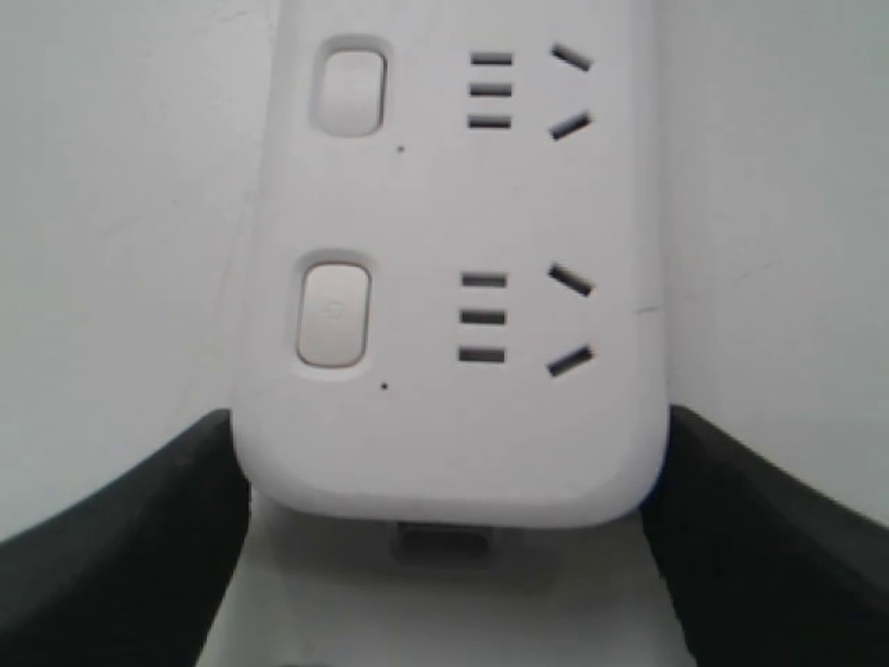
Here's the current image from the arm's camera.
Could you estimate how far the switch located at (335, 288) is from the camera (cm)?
The switch located at (335, 288) sits about 10.0 cm away.
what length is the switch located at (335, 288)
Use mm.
15 mm, roughly.
